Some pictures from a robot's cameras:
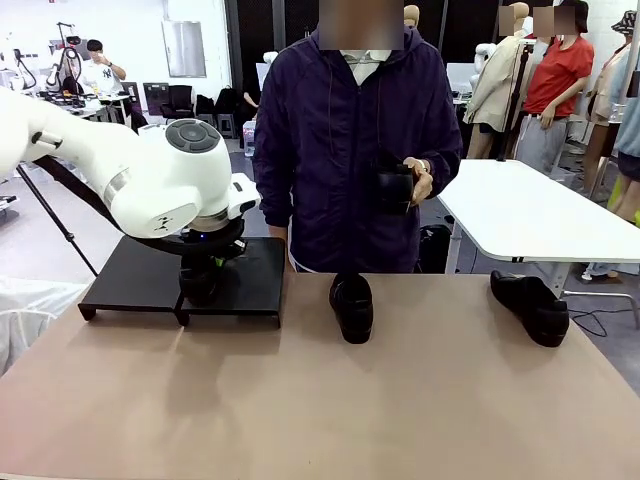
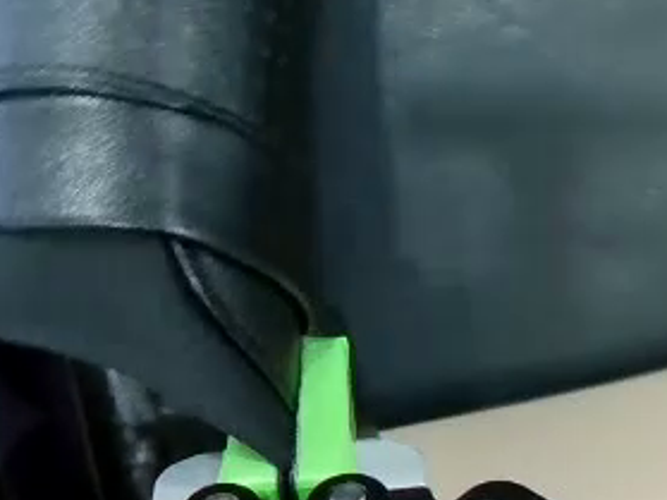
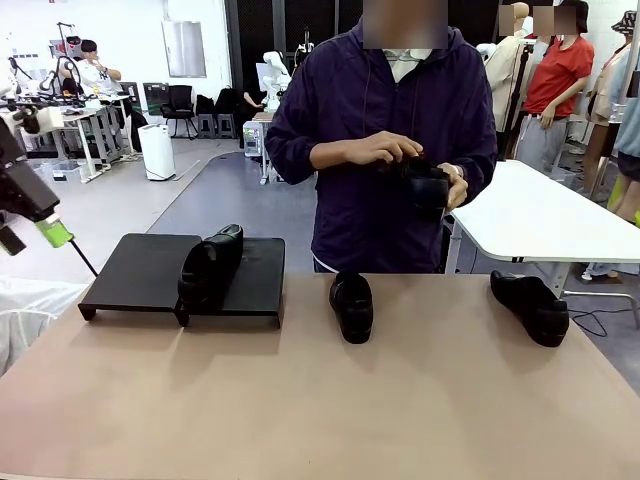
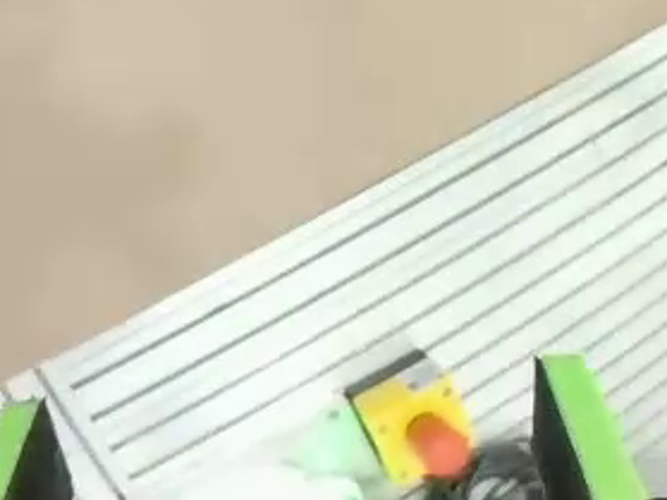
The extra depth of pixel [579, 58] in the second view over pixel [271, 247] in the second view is 10 cm.
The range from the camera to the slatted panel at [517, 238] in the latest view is 72 cm.
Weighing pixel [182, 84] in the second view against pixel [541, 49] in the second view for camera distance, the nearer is pixel [182, 84] in the second view.
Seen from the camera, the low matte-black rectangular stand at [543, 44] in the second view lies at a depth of 23 cm.
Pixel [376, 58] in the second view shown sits 24 cm from the camera.
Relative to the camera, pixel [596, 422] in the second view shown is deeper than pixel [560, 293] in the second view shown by 6 cm.
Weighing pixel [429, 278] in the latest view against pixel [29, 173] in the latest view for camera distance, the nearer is pixel [29, 173] in the latest view.
